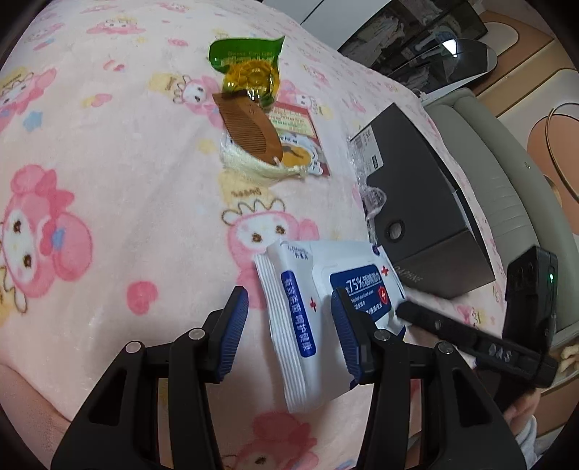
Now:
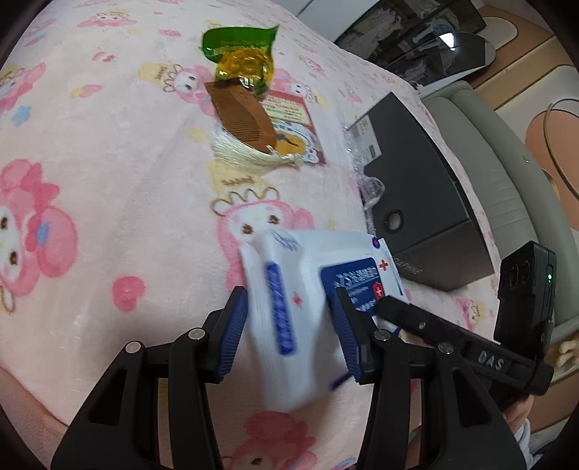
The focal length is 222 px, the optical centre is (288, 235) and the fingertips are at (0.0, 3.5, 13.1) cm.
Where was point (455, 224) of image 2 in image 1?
[454, 233]
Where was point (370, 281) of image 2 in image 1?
[374, 285]
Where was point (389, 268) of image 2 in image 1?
[390, 274]
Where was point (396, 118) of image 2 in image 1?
[398, 128]
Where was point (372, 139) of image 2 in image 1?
[375, 150]
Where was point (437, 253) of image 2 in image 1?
[437, 262]
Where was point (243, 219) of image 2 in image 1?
[251, 228]
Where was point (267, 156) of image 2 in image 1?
[274, 168]
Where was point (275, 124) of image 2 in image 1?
[281, 136]
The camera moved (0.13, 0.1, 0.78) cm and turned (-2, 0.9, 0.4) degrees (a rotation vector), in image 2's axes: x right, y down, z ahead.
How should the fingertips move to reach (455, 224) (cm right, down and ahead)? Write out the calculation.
In image 1: (454, 233)
Lens distortion: too large to triangulate
Depth by eye ~ 15.3 cm
Right of the camera ~ 14.5 cm
Down from the camera ~ -0.9 cm
Offset = (right, down, depth) - fingertips = (14.5, -0.9, 15.3) - (0.0, 3.5, 13.1) = (14.5, -4.4, 2.2) cm
Would closing now pinch that exact spot? no
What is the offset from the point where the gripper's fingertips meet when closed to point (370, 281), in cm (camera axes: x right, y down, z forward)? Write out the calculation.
In image 1: (374, 285)
Lens distortion: small
Corrected for the turn = (374, 285) rotated by (2, -0.9, -0.4) degrees = (370, 276)
Shift in y = 276 - 281 = -5 px, too small to triangulate
Depth by eye ~ 15.4 cm
Right of the camera ~ 6.0 cm
Down from the camera ~ 3.4 cm
Offset = (right, down, depth) - fingertips = (6.0, 3.4, 15.4) - (0.0, 3.5, 13.1) = (6.0, -0.1, 2.3) cm
Would closing now pinch that exact spot? no
